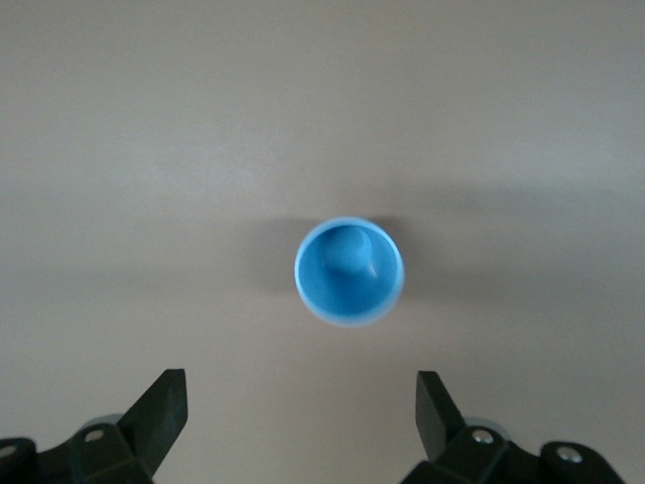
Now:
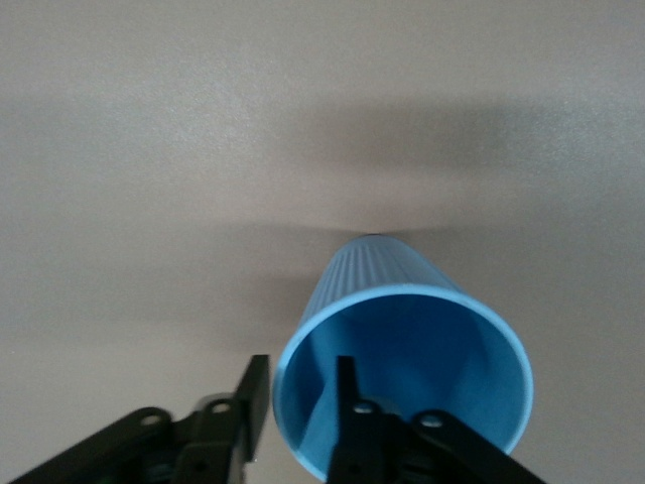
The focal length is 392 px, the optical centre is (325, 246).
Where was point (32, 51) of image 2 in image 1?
[173, 135]
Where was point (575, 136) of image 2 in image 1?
[444, 170]
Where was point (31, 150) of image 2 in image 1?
[165, 183]
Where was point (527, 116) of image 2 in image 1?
[418, 161]
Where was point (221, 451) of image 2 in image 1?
on the gripper
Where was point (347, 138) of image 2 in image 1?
[328, 174]
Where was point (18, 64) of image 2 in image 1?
[165, 141]
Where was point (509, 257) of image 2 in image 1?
[417, 235]
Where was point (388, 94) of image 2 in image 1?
[348, 152]
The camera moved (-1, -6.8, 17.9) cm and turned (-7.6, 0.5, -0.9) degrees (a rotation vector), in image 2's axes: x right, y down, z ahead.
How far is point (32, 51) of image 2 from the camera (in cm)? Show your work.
In image 1: (173, 135)
Lens distortion: small
Corrected for the turn = (173, 135) rotated by (7.6, -0.5, 0.9) degrees = (164, 73)
Parallax in x = 164 − 32 = 132 px
Pixels from centre = 164 − 325 = -161 px
Depth = (focal length × move right − pixels from centre × move ahead) / parallax = (392 × (-1) − (-161) × 17.9) / 132 = (-392 − (-2881.9)) / 132 = 2489.9 / 132 = 18.9 cm
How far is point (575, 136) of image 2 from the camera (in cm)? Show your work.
In image 1: (444, 170)
Lens distortion: small
Corrected for the turn = (444, 170) rotated by (7.6, -0.5, 0.9) degrees = (446, 117)
Parallax in x = 446 − 575 = -129 px
Pixels from centre = 446 − 325 = 121 px
Depth = (focal length × move right − pixels from centre × move ahead) / parallax = (392 × (-1) − 121 × 17.9) / (-129) = (-392 − 2165.9) / (-129) = -2557.9 / (-129) = 19.8 cm
